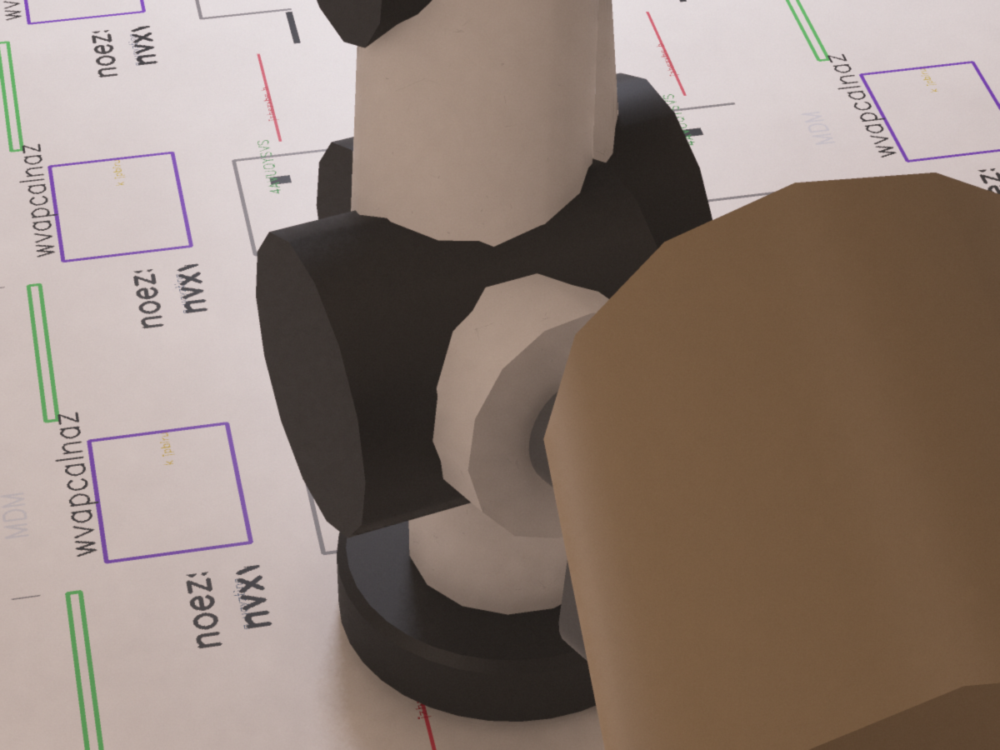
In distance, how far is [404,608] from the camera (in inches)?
44.67

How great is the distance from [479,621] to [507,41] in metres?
0.276

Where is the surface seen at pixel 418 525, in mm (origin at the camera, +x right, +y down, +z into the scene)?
(-33, 60, 1134)

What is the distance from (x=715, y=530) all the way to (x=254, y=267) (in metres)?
0.940

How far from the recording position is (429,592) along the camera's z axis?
114.2cm

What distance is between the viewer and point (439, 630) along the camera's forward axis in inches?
44.31

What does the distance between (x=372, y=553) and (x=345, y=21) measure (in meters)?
0.260

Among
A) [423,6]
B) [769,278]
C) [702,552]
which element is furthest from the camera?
[423,6]

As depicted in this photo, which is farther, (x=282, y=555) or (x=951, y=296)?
(x=282, y=555)

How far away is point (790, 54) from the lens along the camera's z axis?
59.29 inches

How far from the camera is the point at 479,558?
1.117m

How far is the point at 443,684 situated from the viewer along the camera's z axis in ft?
3.687

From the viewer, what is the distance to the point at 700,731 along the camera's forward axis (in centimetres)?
41.8

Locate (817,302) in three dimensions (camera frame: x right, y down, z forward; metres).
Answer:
(0.052, -0.012, 0.459)

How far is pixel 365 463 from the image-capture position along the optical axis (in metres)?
0.937

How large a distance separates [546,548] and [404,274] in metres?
0.204

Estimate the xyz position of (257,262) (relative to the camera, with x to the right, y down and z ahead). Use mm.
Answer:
(-86, -40, 1003)

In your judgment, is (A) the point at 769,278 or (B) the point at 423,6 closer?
(A) the point at 769,278

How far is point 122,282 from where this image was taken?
1.352m

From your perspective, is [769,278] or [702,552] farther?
[769,278]

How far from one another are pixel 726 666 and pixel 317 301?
53.2cm

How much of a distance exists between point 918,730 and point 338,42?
45.19 inches

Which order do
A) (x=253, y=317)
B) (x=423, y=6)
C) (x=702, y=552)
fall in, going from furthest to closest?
1. (x=253, y=317)
2. (x=423, y=6)
3. (x=702, y=552)
